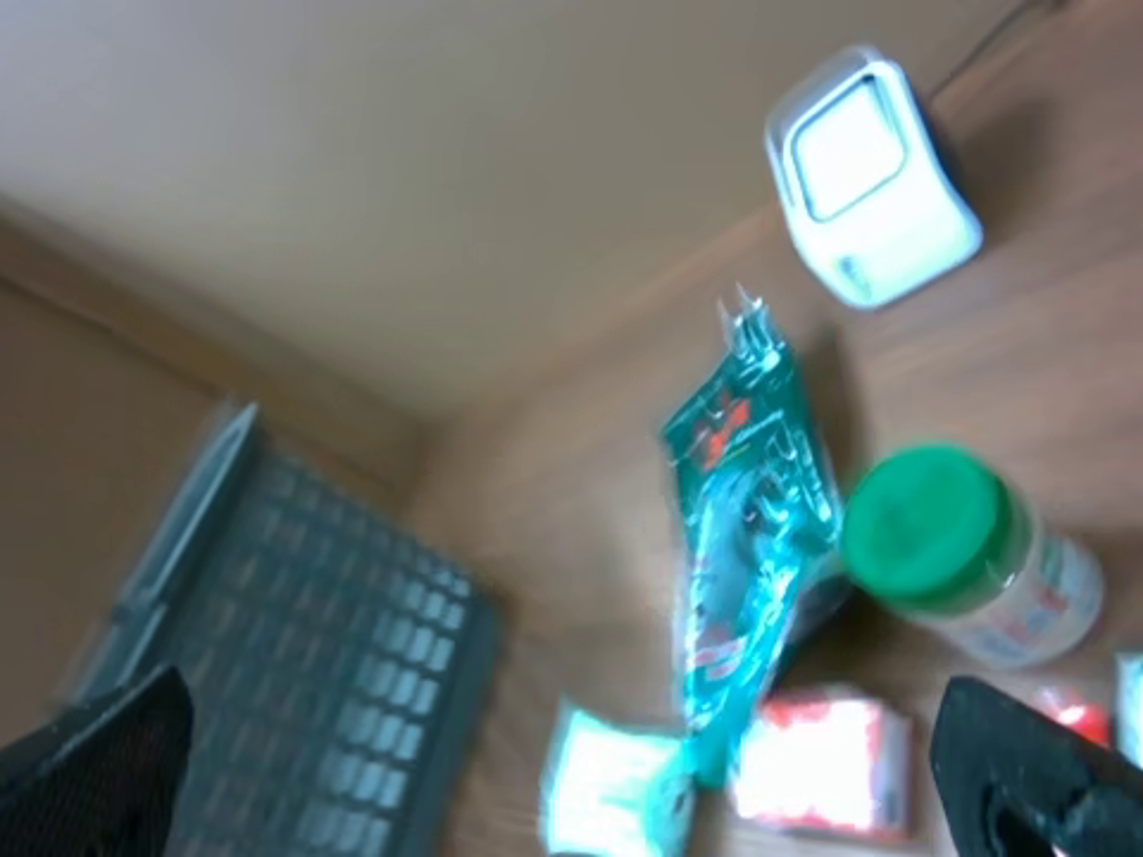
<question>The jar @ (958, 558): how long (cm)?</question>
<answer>10.3 cm</answer>
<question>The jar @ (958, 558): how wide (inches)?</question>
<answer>2.4 in</answer>
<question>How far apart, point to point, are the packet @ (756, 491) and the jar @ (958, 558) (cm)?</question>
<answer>19.1 cm</answer>
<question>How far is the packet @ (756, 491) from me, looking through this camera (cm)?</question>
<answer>46.3 cm</answer>
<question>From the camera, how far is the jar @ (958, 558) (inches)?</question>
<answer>10.8 in</answer>
